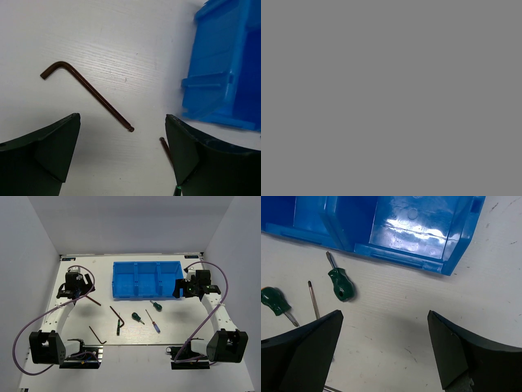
Along the approach axis only, how far from the fingertips to the thin shaft near (x=313, y=300)? -> 4.3 inches or so.
Lateral offset direction of the thin shaft near (x=313, y=300) relative to the TCP: left or right? -> Left, I think.
